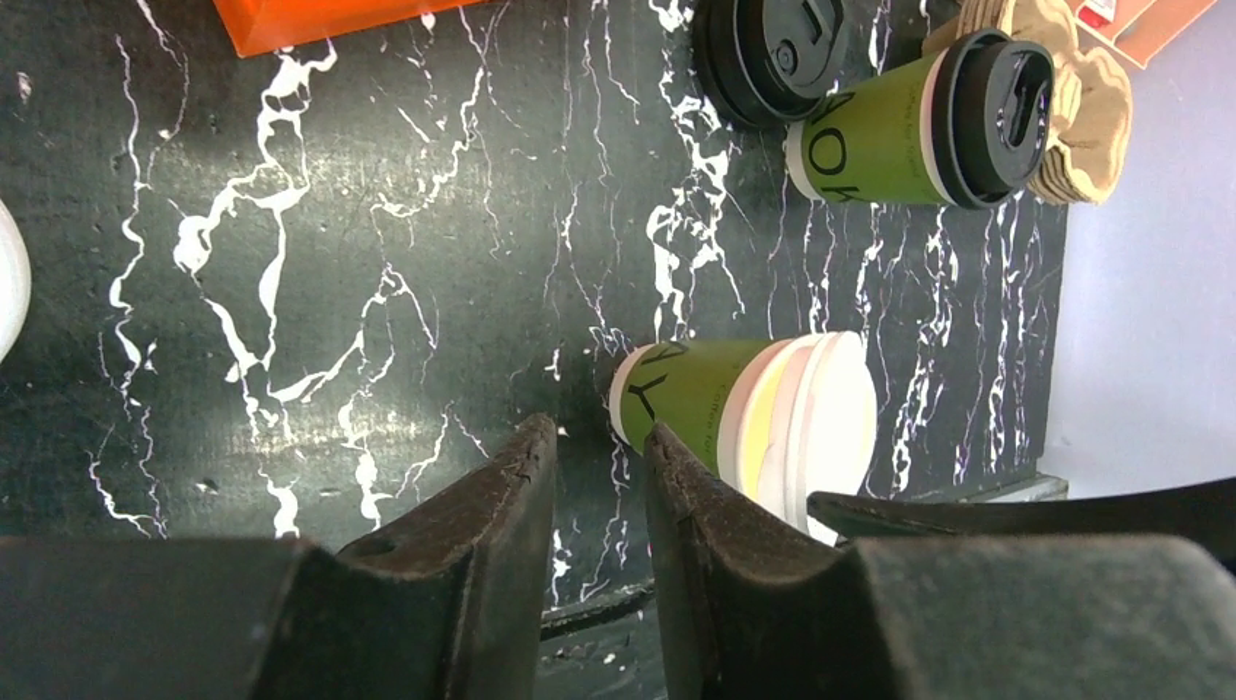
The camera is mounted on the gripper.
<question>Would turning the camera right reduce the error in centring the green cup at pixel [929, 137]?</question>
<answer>Yes.</answer>
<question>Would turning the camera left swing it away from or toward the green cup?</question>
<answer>Away from.</answer>
